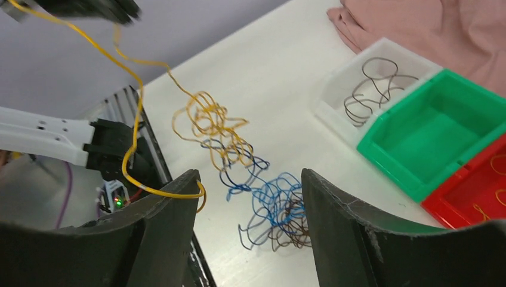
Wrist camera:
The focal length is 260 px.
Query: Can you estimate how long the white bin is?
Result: 18.9cm.
